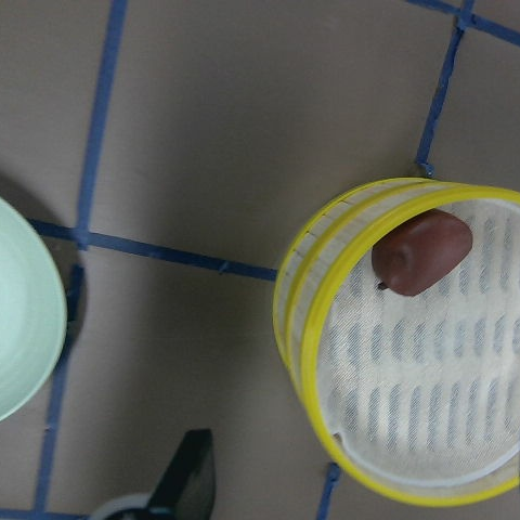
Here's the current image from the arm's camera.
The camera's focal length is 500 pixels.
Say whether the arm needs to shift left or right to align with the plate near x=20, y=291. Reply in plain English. Horizontally, the plate near x=20, y=291 is offset from the gripper to the left.
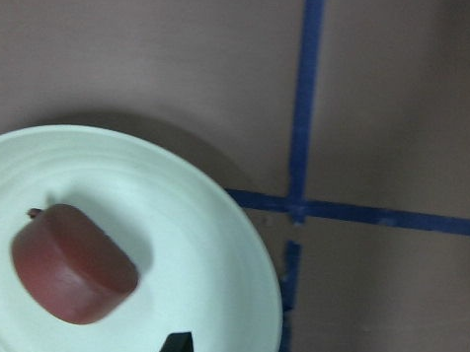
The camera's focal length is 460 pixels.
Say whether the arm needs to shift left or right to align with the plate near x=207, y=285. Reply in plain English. Horizontally, the plate near x=207, y=285 is offset from the gripper to the left.
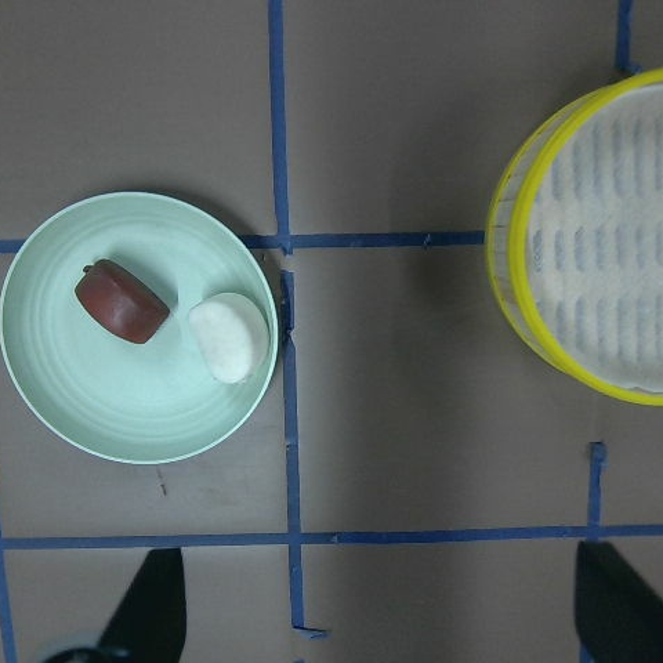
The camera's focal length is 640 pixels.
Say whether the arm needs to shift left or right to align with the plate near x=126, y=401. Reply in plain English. Horizontally, the plate near x=126, y=401 is offset from the gripper to the left.
